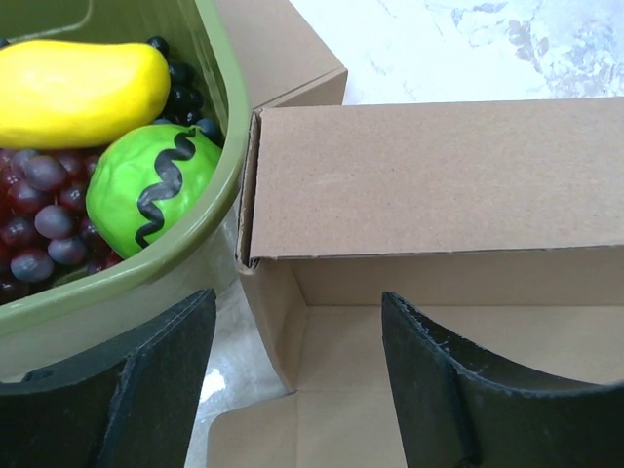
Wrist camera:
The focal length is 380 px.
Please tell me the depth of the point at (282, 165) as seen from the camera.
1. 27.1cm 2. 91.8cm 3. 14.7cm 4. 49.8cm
3. 14.7cm
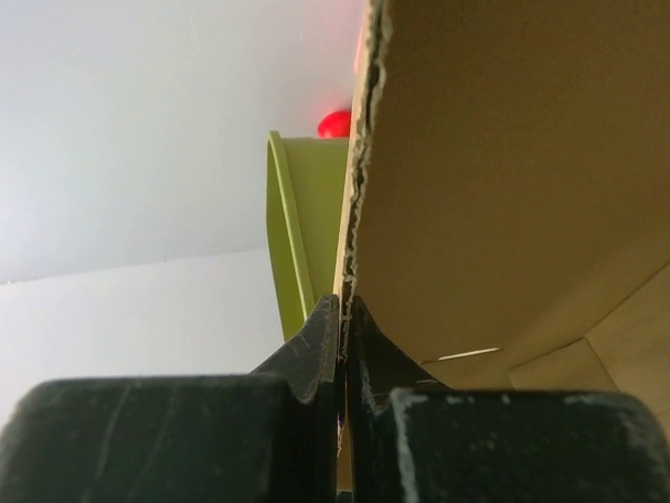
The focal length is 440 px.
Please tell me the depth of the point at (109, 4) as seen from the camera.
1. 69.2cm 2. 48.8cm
2. 48.8cm
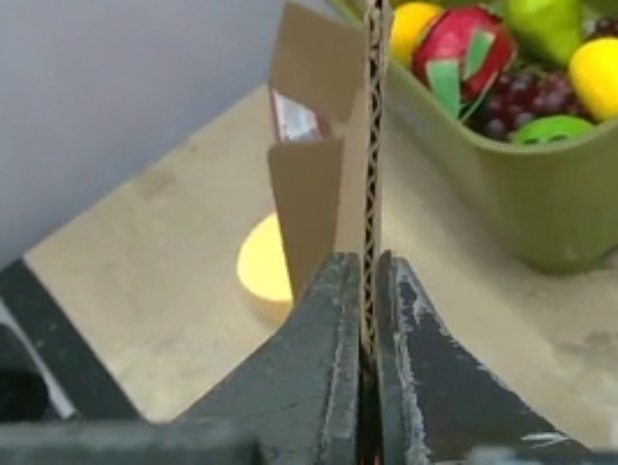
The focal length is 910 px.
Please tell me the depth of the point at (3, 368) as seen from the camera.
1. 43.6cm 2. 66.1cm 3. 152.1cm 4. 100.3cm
2. 66.1cm
